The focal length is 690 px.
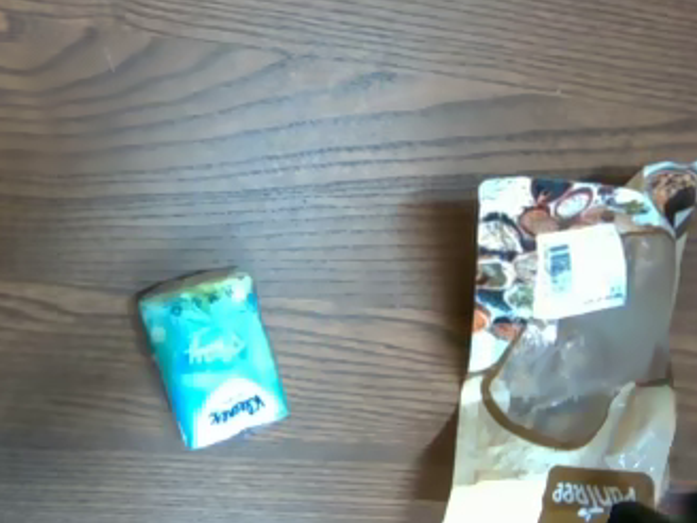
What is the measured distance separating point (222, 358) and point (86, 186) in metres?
0.103

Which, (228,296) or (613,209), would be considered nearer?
(228,296)

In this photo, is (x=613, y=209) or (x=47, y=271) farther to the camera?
(x=613, y=209)

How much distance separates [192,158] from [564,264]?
0.599 ft

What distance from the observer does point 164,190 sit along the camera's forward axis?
32.4 centimetres

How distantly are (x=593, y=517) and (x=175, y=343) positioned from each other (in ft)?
0.719

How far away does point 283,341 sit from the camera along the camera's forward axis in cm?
34.6

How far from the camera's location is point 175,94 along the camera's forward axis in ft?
1.058

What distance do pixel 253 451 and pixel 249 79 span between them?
18.5 centimetres

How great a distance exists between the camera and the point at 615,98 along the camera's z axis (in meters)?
0.391

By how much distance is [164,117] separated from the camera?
0.322 metres

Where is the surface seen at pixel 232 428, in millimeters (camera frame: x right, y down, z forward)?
(-55, 78, 315)

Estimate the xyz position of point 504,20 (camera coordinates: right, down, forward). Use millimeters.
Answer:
(78, -123, 370)

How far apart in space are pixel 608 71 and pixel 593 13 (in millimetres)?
31

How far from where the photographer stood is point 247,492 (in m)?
0.345

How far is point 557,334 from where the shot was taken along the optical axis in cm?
34.1

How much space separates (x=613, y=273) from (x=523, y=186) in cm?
6.6

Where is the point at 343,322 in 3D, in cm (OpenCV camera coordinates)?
(-0.4, 3.1, 35.4)

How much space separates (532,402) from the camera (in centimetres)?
34.4

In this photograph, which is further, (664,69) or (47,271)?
(664,69)

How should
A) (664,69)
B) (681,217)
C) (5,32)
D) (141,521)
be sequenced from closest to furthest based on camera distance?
(5,32), (141,521), (681,217), (664,69)

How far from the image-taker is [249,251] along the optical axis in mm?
338

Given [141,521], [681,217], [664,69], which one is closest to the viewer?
[141,521]
